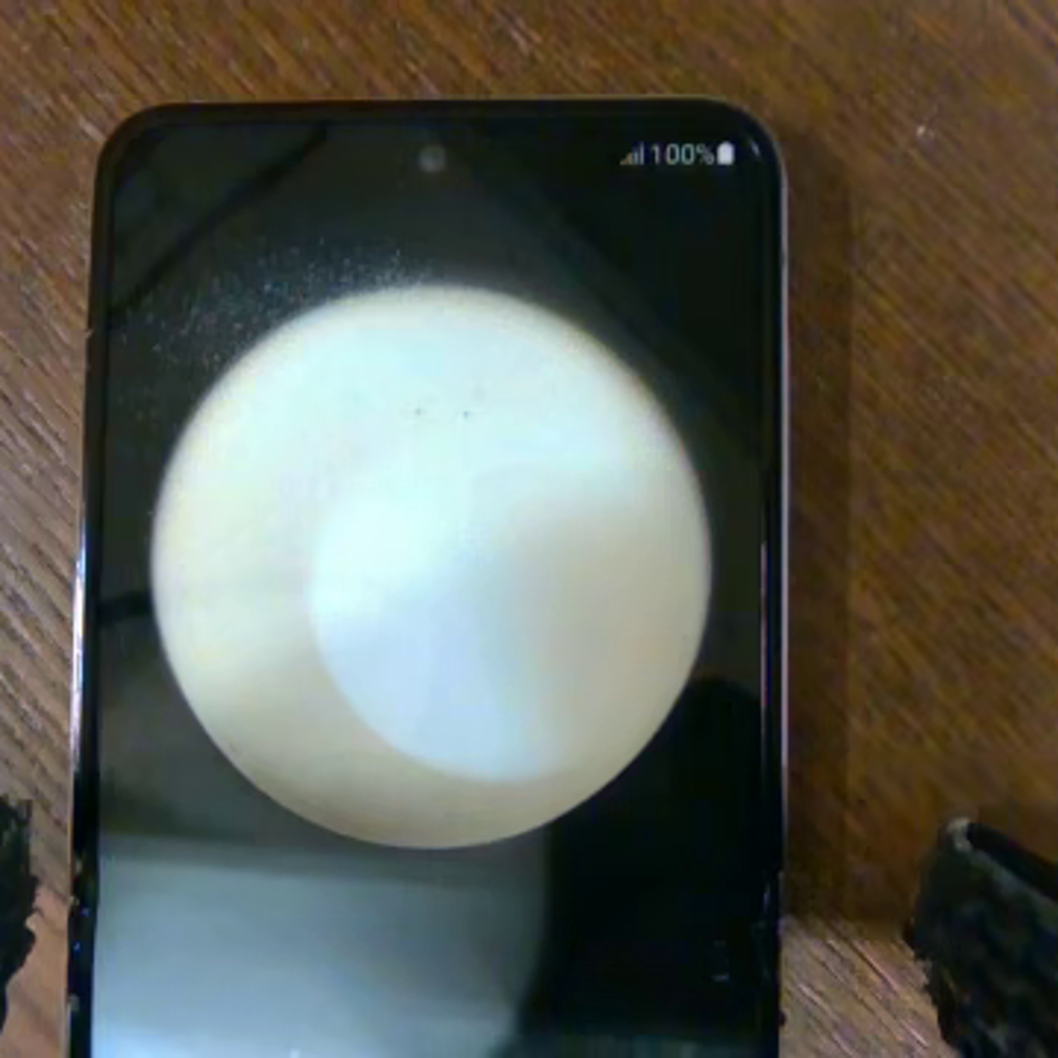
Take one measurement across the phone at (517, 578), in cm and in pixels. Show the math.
Real span ≈ 7.3 cm
Opposite edges: (80, 578), (783, 578)
Span in pixels = 783 - 80 = 703 px
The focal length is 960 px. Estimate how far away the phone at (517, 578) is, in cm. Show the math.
Depth = focal length * real span / span in pixels = 960 * 7.3 / 703 = 10.0 cm
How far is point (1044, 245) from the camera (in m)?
0.105
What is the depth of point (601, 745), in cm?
9.5
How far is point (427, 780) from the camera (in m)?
0.095
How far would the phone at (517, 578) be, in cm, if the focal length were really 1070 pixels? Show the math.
Depth = focal length * real span / span in pixels = 1070 * 7.3 / 703 = 11.1 cm
